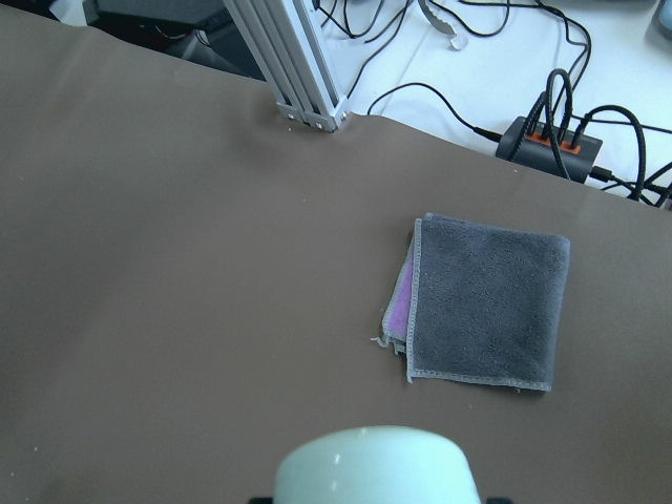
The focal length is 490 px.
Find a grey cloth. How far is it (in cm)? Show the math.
Location: (488, 284)
Opposite edges: (481, 383), (493, 227)
Size in the image = √((493 − 481)² + (383 − 227)²) = 156 px
Real size ≈ 12.4 cm
Distance = focal length × real size / size in the image = 490 × 12.4 / 156 = 38.9 cm
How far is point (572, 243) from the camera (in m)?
0.386
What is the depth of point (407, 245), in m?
0.421
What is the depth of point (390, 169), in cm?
45.0
